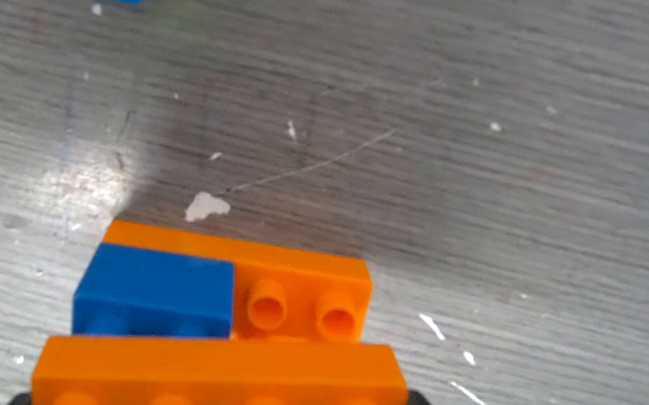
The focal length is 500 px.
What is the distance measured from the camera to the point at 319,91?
0.109m

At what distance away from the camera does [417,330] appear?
0.137 metres

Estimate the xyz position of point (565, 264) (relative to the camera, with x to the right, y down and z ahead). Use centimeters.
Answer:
(5.5, 1.2, 13.2)

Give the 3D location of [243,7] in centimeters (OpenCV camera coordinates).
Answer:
(-1.7, -3.8, 9.9)

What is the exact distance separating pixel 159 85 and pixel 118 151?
18 millimetres

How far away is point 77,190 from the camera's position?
0.112m

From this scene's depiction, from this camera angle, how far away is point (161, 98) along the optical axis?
0.346 feet

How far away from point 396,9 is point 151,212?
2.77 inches

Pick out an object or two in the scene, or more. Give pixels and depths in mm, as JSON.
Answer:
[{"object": "longer orange brick", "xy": [304, 293], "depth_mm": 114}, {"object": "blue brick", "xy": [152, 293], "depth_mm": 97}]

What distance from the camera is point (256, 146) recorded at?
112 mm

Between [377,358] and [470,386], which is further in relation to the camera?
[470,386]

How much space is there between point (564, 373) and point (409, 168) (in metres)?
0.067

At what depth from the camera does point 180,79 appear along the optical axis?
0.104 m

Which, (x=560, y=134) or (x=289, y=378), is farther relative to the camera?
(x=560, y=134)

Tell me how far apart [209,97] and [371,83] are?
0.117ft

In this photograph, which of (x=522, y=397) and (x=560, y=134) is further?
(x=522, y=397)

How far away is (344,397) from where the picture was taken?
0.089m

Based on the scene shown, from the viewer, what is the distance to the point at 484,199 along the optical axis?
4.86 inches
